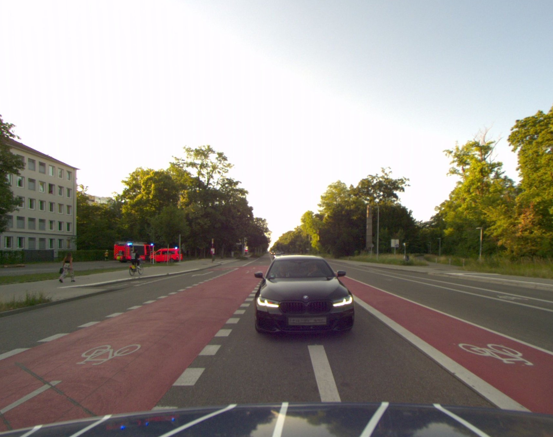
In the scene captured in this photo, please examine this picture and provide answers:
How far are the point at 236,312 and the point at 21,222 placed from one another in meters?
56.1

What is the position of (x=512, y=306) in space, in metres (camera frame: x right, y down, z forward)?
(7.62, 2.82, 8.99)

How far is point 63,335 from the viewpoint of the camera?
6.27m

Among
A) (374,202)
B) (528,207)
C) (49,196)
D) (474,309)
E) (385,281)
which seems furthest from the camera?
(374,202)

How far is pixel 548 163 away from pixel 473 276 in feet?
98.5

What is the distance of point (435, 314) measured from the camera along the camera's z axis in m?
7.61

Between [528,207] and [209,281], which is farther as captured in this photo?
[528,207]

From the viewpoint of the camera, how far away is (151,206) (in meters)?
60.4

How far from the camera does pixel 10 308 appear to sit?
8544 mm

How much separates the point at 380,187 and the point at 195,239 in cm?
4103

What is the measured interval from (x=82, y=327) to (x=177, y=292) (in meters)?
5.97

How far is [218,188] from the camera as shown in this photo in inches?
2344

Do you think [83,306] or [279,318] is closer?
[279,318]

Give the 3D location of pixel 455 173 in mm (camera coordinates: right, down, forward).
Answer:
(34493, -8426, 57205)

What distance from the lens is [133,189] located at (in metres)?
67.6

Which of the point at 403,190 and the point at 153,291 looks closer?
the point at 153,291

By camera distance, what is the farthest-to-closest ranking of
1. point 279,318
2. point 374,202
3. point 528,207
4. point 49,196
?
1. point 374,202
2. point 49,196
3. point 528,207
4. point 279,318

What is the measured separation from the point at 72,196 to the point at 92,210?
38.9 feet

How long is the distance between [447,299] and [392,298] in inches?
79.5

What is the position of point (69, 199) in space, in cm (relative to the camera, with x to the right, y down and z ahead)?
(-3866, -334, 5751)

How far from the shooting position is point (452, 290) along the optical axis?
12.8m

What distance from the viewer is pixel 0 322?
7689 mm

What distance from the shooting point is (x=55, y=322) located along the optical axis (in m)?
7.60
